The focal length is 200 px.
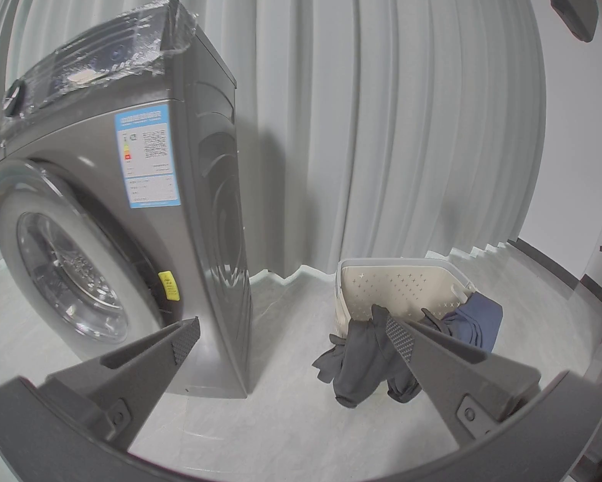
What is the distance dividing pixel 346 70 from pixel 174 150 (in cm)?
71.8

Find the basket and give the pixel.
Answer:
(396, 286)

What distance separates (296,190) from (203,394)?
780 millimetres

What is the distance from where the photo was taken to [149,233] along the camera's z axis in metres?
0.208

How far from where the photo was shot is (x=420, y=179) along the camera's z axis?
878 mm

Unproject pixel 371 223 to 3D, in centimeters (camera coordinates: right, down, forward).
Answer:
(32.6, -7.9, 90.0)

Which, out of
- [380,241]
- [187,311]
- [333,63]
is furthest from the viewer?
[380,241]

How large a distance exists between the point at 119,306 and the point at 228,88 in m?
0.478

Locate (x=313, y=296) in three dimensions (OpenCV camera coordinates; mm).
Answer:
(58, 256, 906)

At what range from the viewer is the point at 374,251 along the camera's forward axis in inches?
42.49

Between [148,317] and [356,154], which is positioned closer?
[148,317]

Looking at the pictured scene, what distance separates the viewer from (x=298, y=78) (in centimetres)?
57.1

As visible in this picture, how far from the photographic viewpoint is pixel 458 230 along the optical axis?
104.1 cm

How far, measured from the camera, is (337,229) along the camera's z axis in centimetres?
88.6

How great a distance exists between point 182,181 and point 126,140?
79 millimetres

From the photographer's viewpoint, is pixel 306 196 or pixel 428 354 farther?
pixel 306 196

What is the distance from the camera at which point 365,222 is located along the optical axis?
914 millimetres

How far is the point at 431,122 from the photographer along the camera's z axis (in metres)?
0.765
